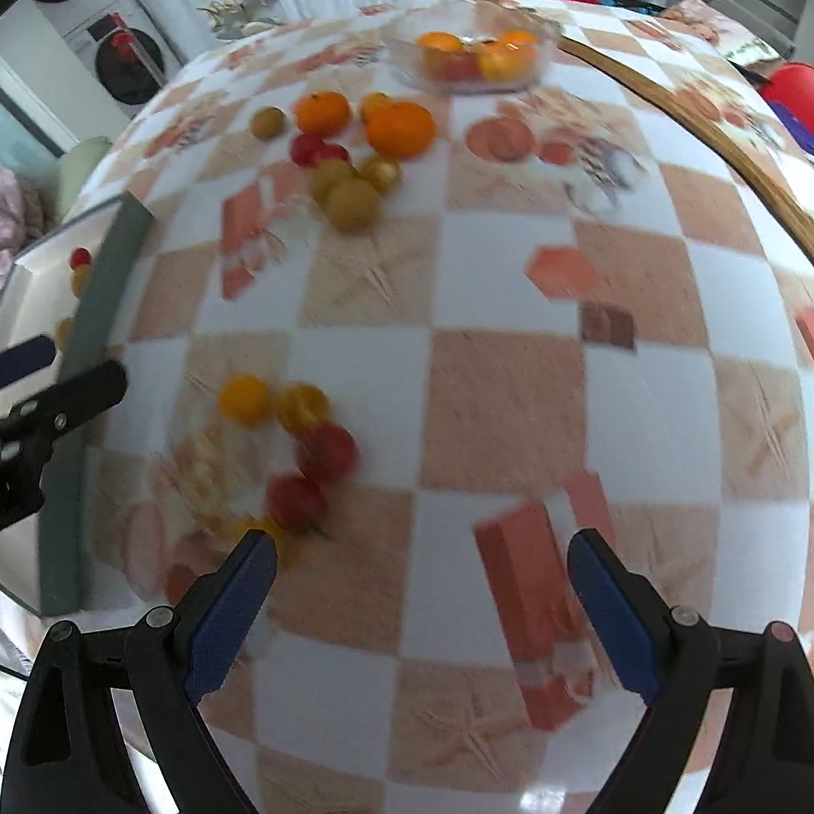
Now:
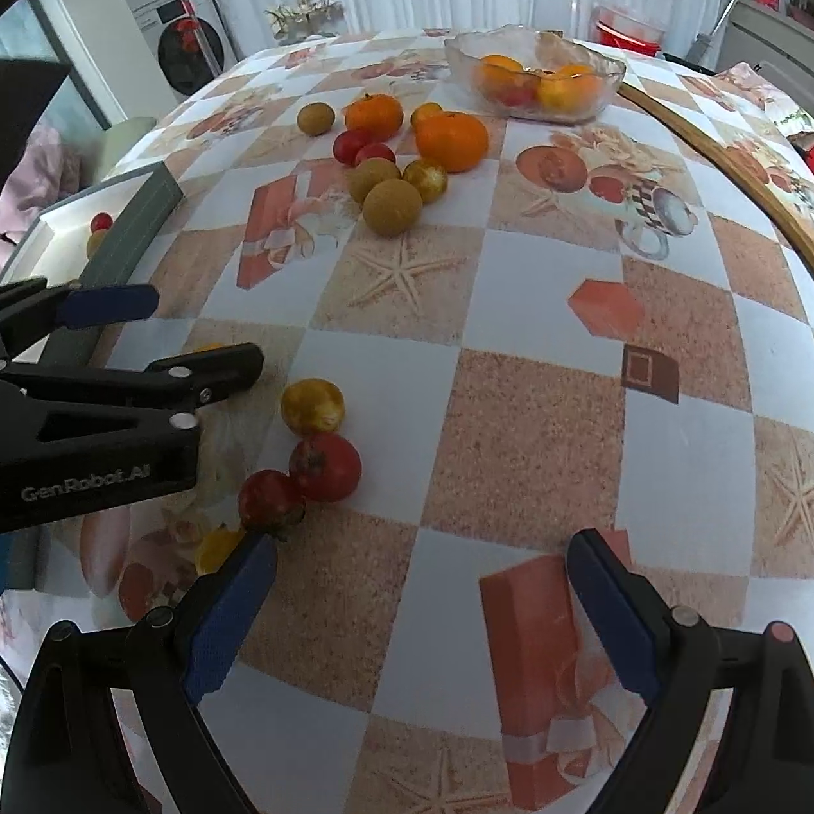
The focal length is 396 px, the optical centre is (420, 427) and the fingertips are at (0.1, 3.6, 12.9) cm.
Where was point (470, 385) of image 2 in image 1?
[443, 361]
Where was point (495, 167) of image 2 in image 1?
[445, 147]
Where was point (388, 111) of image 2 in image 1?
[335, 108]
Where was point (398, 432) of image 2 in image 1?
[386, 412]
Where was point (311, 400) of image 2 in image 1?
[295, 402]
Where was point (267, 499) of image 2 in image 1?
[283, 488]
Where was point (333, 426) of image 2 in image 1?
[318, 422]
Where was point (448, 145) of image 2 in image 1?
[396, 138]
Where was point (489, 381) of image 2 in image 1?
[460, 355]
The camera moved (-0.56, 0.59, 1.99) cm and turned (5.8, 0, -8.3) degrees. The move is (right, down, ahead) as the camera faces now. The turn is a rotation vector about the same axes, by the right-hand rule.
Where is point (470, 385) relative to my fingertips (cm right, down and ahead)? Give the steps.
Match in image 1: (443, 361)
Lens distortion: small
Corrected for the turn = (443, 361) rotated by (-5.8, 0, 8.3) degrees = (449, 405)
Disparity in x = 449 − 470 = -21 px
Pixels from centre = 449 − 420 = 29 px
Depth = (focal length × move right − pixels from centre × move ahead) ÷ disparity = (396 × (-0.56) − 29 × 1.99) ÷ (-21) = (-221.76 − 57.71) ÷ (-21) = -279.47 ÷ (-21) = 13.3 cm
Right of the camera = (x − centre x) × depth ÷ focal length = (470 − 420) × 13.3 ÷ 396 = 1.7 cm
Down from the camera = (y − centre y) × depth ÷ focal length = (385 − 427) × 13.3 ÷ 396 = -1.4 cm
From the fingertips = (right, down, depth) − fingertips = (1.7, -1.4, 13.3) − (0.1, 3.6, 12.9) = (1.6, -5.0, 0.4) cm
Would closing now pinch that exact spot? no
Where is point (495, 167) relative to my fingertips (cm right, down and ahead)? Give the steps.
Match in image 1: (445, 147)
Lens distortion: too large to triangulate
Estimated depth ≈ 18.1 cm
Right of the camera ≈ 4.2 cm
Down from the camera ≈ -14.4 cm
From the fingertips = (right, down, depth) − fingertips = (4.2, -14.4, 18.1) − (0.1, 3.6, 12.9) = (4.1, -18.0, 5.2) cm
Would closing now pinch that exact spot? no
